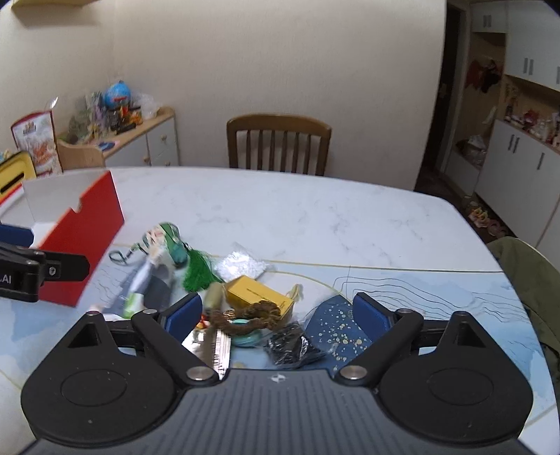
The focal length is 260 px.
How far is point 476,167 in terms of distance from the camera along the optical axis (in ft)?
6.474

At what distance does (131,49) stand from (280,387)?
145.2cm

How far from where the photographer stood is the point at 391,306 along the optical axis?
1.017ft

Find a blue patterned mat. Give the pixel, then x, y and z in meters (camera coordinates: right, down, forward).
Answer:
[438,298], at (0.231, 0.092, 0.318)

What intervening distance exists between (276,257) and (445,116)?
3177 mm

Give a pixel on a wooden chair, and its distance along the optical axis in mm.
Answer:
(278, 145), 1132 mm

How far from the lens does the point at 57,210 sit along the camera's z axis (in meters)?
0.397

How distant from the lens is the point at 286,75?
1.006 m

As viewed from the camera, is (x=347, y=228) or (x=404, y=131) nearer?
(x=347, y=228)

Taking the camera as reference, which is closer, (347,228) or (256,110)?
(347,228)

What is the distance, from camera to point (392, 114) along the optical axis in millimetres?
1067

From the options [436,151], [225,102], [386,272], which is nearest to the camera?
[386,272]

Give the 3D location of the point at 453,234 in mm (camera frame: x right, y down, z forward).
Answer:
(360, 1, 447)

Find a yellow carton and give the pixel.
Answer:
(259, 294)

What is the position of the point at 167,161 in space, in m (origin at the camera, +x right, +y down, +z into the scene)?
(-0.511, -0.338, 1.111)

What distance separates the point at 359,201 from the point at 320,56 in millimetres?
820

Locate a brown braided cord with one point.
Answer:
[252,315]

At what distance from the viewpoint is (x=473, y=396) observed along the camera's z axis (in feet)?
0.124

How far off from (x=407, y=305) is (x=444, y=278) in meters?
0.104

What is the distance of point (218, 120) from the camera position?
1.142 m

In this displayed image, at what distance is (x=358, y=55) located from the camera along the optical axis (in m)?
0.919
